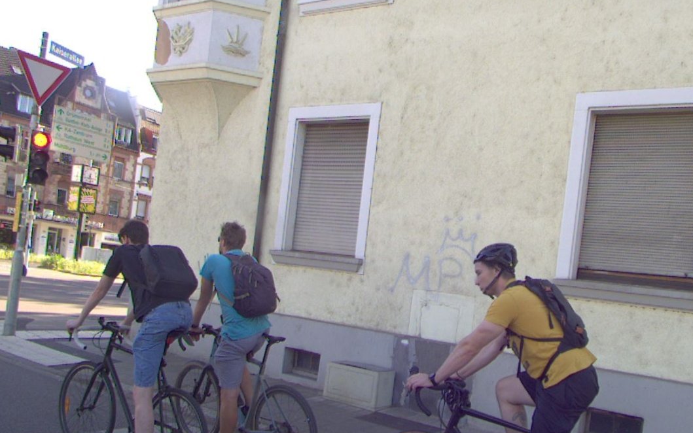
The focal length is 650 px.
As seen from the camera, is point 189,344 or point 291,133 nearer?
point 189,344

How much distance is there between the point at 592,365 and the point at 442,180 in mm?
4427

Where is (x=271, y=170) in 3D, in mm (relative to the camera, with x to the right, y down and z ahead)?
(-1032, -608, 9269)

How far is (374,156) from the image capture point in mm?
8262

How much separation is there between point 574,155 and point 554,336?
3754 mm

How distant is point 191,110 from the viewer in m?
10.3

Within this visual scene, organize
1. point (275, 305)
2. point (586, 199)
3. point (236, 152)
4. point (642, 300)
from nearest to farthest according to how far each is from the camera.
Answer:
point (275, 305)
point (642, 300)
point (586, 199)
point (236, 152)

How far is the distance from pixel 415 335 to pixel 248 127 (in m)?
4.01

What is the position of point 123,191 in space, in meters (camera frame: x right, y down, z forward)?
(-22.41, -2.29, 68.22)

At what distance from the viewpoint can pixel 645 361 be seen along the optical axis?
6.01m

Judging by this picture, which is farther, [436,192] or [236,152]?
[236,152]

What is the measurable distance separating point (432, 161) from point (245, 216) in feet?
10.1

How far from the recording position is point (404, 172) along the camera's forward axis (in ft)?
26.2

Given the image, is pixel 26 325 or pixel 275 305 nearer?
pixel 275 305

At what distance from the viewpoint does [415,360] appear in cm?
742

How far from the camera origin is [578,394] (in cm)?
332

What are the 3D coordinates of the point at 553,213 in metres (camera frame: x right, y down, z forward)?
(2.22, -0.03, 6.79)

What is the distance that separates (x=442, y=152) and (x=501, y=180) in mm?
855

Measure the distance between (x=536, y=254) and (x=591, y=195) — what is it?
819 millimetres

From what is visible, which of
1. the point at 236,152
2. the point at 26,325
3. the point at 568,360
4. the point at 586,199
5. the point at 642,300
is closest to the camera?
the point at 568,360

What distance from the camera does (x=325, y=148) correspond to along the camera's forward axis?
354 inches

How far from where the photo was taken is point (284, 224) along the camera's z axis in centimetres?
902

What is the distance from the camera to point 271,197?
9.21 meters
